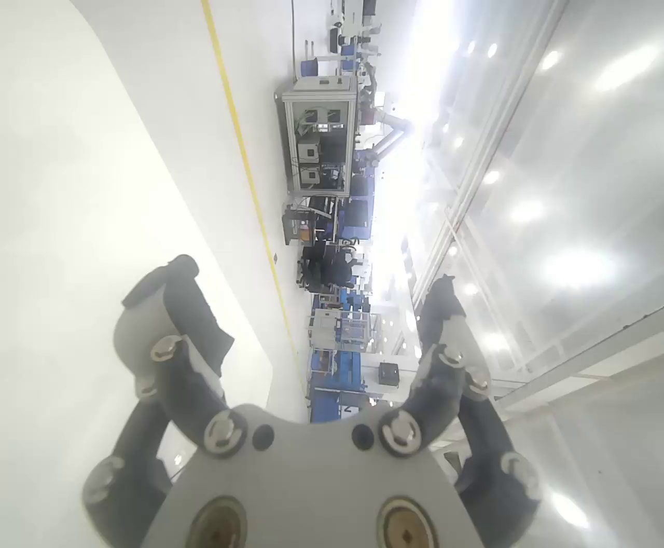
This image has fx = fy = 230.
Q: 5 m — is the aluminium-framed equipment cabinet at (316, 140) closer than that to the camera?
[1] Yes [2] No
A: 1
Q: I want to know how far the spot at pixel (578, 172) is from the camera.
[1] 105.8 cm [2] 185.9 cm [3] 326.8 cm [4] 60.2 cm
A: 3
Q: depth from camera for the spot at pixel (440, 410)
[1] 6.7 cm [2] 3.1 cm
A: 1
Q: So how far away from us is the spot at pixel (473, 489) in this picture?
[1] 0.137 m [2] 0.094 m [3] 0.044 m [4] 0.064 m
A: 4
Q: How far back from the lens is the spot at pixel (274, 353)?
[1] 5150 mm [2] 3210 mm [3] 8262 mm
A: 2
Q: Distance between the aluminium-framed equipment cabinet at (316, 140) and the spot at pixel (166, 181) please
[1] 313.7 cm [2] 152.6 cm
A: 1
